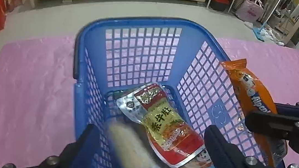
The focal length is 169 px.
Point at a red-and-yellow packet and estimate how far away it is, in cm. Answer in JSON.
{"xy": [165, 125], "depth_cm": 22.6}
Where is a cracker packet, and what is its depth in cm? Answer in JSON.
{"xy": [132, 150], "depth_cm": 18.1}
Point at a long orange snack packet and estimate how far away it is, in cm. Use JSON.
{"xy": [253, 95], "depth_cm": 11.5}
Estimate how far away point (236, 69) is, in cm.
12.8
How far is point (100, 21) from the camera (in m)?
0.194
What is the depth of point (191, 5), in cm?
151.0
